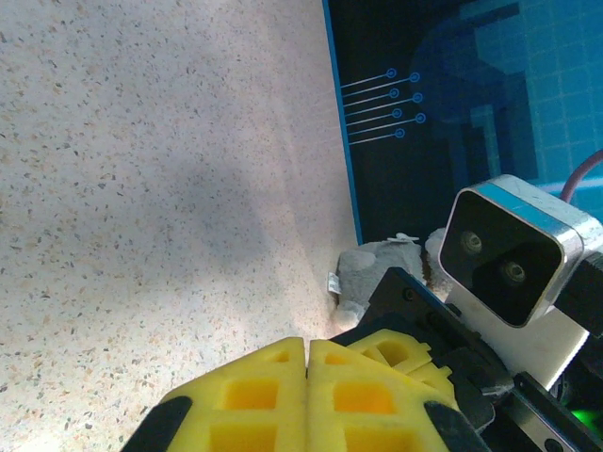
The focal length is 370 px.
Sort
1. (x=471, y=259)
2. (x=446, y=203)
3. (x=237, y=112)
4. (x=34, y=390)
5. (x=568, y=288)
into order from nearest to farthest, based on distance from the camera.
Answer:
(x=568, y=288) → (x=471, y=259) → (x=34, y=390) → (x=237, y=112) → (x=446, y=203)

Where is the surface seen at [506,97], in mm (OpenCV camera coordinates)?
(334, -208, 591)

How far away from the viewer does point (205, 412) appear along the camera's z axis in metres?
0.06

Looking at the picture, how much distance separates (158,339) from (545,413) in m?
0.20

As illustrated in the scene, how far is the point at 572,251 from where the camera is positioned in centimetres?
10.8

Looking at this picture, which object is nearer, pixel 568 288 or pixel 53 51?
pixel 568 288

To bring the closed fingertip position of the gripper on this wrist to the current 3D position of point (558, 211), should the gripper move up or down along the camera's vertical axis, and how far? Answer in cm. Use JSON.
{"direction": "up", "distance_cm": 3.9}

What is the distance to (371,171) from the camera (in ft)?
2.27

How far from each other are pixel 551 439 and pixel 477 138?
0.57 metres

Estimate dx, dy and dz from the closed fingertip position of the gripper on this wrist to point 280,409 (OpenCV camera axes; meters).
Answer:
(-0.005, -0.003, -0.031)

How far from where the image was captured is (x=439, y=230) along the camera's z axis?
1.789ft

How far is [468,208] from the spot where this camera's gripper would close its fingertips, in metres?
0.08

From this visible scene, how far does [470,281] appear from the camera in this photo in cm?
14.2

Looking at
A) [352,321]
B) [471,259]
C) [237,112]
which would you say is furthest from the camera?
[352,321]

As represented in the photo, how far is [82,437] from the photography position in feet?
0.58

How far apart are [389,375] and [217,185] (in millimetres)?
252

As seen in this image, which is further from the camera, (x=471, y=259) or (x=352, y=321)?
(x=352, y=321)

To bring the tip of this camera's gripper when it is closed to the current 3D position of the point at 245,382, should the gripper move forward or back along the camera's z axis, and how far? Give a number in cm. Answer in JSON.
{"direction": "back", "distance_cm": 2.1}

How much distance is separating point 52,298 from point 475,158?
62.4 centimetres

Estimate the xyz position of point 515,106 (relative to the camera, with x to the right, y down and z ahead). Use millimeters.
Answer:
(347, -192, 588)

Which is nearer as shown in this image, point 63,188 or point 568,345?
point 568,345

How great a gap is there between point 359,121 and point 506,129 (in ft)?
0.82

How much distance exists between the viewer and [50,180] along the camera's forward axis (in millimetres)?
178

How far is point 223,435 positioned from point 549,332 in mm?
132

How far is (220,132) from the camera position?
0.31 meters

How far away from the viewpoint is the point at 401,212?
2.209 feet

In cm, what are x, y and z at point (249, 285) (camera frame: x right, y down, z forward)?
(-4.6, 5.3, 32.5)
